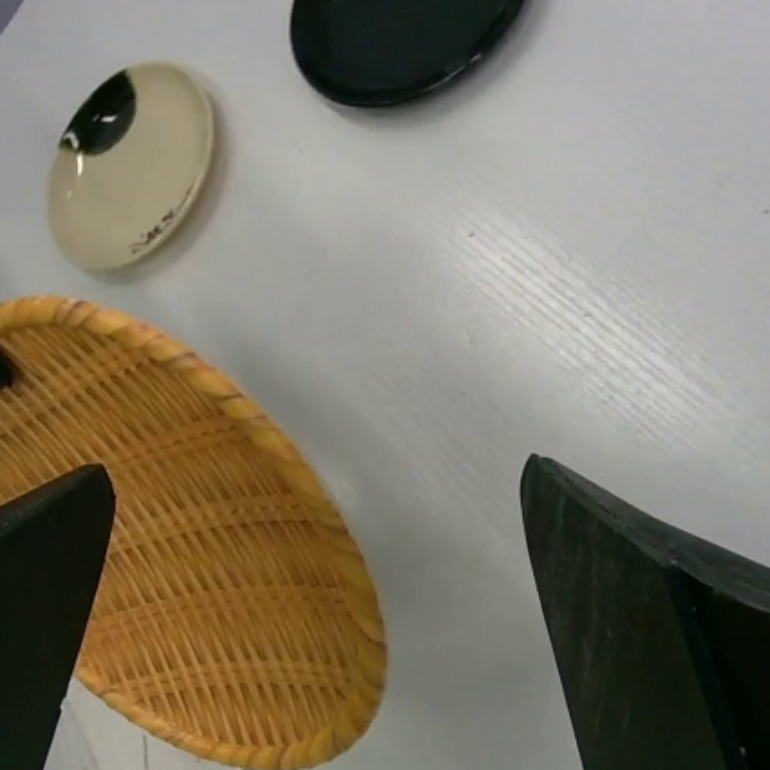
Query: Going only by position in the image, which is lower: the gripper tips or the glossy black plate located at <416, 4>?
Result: In the image, the gripper tips appear lower than the glossy black plate located at <416, 4>.
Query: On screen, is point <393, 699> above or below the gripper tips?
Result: In the camera image, point <393, 699> is below the gripper tips.
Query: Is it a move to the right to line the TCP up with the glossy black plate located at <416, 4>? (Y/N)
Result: Y
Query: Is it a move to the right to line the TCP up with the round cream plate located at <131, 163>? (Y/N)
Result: N
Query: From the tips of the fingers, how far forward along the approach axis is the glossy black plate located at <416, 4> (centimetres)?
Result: 34.0 cm in the pointing direction.
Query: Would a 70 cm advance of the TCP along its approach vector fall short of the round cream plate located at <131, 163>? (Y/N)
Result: N
